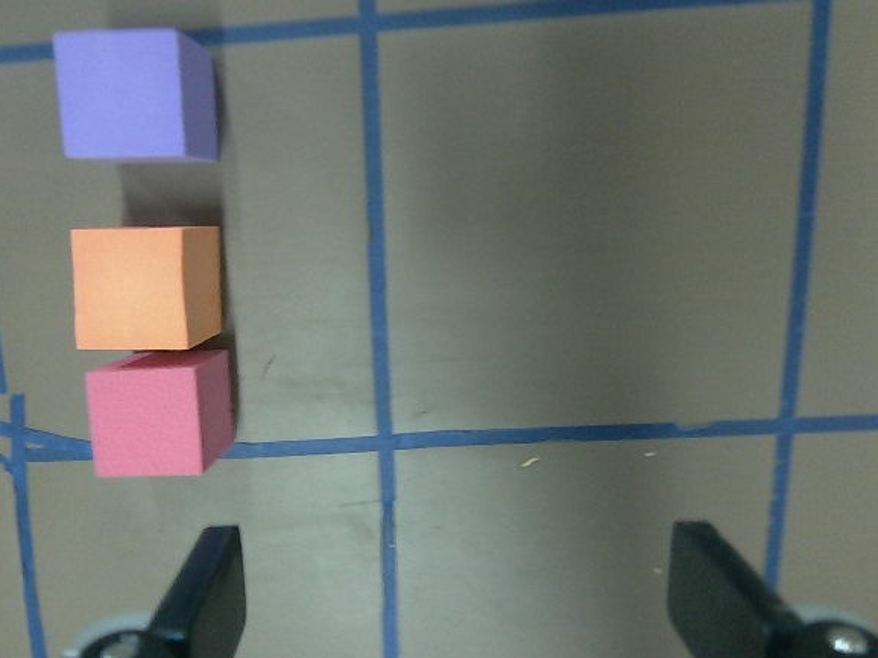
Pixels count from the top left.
1. Is the orange block at pixel (146, 281) too wide to go between the gripper's fingers at their full opening of 6.2 cm?
[A] No [B] Yes
[B] Yes
2. From the purple block at pixel (137, 90), is the orange block at pixel (146, 281) down or up in the frame?
[A] up [B] down
[B] down
